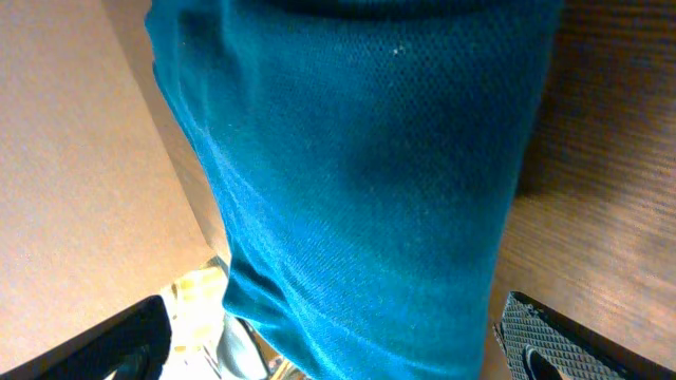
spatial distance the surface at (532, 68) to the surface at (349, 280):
2.9 in
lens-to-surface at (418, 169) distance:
2.9 in
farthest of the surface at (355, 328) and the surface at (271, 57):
the surface at (355, 328)
